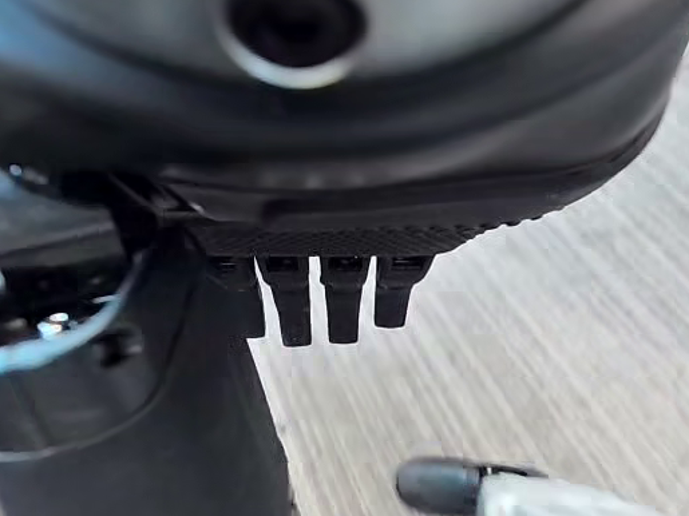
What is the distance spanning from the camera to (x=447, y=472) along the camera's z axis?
51.1 cm

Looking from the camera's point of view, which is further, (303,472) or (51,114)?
(303,472)

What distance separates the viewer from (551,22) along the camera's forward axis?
0.142 ft

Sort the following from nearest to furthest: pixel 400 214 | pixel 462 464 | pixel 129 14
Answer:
1. pixel 129 14
2. pixel 400 214
3. pixel 462 464

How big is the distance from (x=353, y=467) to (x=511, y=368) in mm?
264

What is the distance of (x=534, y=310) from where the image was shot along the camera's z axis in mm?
609

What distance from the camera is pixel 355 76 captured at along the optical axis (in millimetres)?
45

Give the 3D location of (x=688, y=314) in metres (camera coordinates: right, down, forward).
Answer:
(0.482, 0.081, 0.576)

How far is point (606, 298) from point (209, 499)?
685 millimetres

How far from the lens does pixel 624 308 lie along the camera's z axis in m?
0.598

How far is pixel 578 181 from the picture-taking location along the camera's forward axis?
6.0 centimetres

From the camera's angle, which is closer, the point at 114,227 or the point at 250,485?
the point at 114,227

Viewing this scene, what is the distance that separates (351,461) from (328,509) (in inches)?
2.68

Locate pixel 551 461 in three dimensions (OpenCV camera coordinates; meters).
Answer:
(0.268, 0.265, 0.515)

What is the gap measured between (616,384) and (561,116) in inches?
24.89

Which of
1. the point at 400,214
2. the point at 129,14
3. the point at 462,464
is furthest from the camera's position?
the point at 462,464

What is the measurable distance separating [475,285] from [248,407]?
61.9cm

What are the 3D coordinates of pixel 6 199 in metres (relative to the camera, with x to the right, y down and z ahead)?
(-0.038, -0.006, 0.044)

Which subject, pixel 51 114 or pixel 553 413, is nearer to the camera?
pixel 51 114

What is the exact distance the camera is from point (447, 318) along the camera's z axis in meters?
0.626

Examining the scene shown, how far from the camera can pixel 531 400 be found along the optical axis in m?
0.553

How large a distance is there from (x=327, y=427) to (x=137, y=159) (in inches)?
23.20

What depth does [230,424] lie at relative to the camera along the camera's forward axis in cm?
6.1
